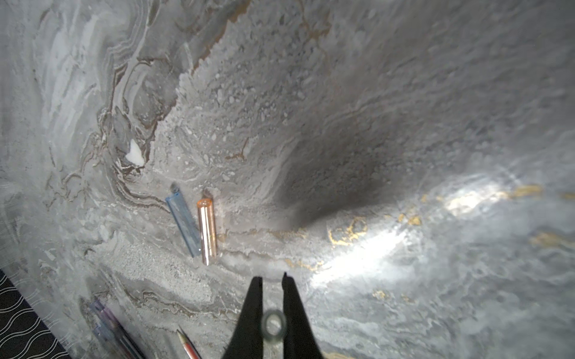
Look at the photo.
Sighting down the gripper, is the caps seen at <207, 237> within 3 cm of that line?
no
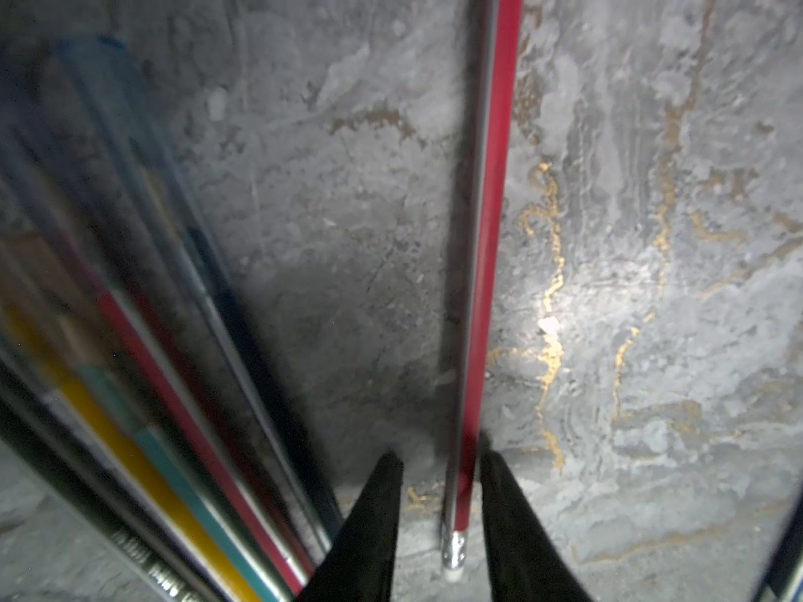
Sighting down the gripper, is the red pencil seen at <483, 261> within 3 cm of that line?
no
